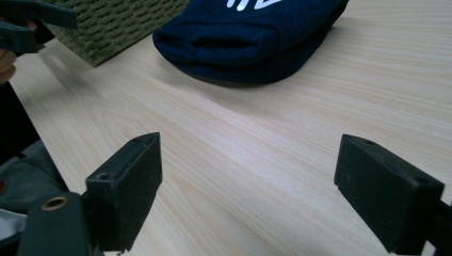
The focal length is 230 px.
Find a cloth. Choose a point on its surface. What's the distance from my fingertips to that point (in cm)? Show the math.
Where the fingertips would meet: at (244, 141), depth ≈ 11.2 cm
Cloth: at (235, 41), depth ≈ 21.5 cm
Forward = object depth - fingertip depth = 21.5 - 11.2 = 10.3 cm
Right of the fingertips ≈ 0.0 cm
Down from the fingertips ≈ -8.7 cm
Straight-line distance = √(forward² + right² + down²) = √(10.3² + 0.0² + (-8.7)²) = 13.5 cm
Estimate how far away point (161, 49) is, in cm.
26.5
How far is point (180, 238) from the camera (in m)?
0.148
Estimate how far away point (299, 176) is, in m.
0.155
